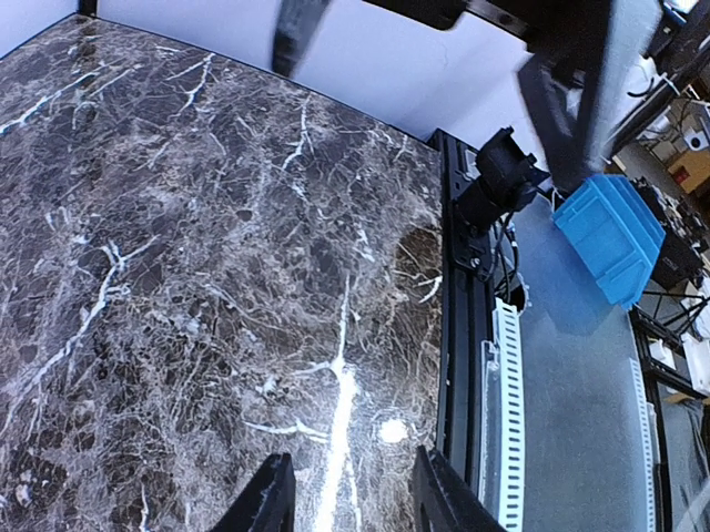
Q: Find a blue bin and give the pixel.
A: <604, 234>
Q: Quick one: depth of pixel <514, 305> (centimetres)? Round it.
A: 48 cm
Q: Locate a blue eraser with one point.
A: I don't see the blue eraser anywhere in the frame.
